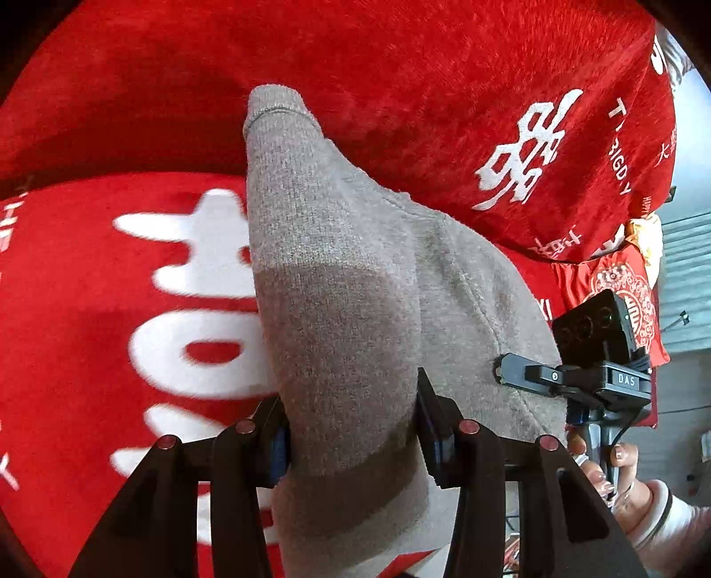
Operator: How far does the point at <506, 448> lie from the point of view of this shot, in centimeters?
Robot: 7.3 centimeters
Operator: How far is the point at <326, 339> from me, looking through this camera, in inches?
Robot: 3.7 inches
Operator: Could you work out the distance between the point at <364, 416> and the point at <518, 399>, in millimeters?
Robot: 97 millimeters
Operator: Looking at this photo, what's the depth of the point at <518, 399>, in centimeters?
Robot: 13.0 centimeters
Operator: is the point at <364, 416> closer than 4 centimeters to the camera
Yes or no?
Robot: No
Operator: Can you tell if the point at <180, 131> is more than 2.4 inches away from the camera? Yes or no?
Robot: Yes
